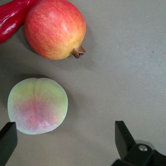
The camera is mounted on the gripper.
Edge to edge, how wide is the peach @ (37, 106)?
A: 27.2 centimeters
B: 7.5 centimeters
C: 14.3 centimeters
B
